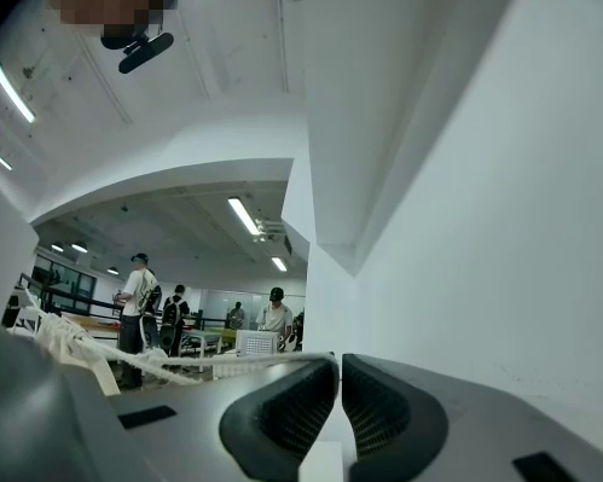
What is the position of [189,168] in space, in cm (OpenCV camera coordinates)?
(-91.0, -58.8, 136.4)

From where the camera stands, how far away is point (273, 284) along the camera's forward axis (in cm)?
555.4

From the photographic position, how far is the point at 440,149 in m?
0.167

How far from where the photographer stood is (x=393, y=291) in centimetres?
30.1

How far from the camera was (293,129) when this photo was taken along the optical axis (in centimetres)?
134.8

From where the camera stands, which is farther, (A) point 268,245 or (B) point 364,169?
(A) point 268,245

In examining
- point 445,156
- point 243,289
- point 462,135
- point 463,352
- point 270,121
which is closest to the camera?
point 463,352

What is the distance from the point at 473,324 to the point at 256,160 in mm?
1406

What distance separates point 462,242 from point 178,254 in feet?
25.422

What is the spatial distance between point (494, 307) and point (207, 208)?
464.1 cm

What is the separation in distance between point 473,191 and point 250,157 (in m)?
1.372

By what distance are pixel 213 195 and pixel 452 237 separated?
4042mm

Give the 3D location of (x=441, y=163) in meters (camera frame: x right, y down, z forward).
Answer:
(0.157, -0.096, 0.166)

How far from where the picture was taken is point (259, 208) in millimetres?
3712

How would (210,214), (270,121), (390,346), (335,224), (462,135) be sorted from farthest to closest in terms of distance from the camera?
(210,214) → (270,121) → (335,224) → (390,346) → (462,135)

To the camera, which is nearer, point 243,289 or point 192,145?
point 192,145

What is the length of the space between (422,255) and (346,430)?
0.691m

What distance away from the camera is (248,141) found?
4.408 ft

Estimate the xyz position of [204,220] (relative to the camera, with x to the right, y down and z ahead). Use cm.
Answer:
(-249.1, -55.8, 457.5)

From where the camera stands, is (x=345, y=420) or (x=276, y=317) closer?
(x=345, y=420)

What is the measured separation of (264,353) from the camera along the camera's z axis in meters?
1.649

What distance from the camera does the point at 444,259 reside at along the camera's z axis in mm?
160

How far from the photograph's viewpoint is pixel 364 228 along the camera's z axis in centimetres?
60.4
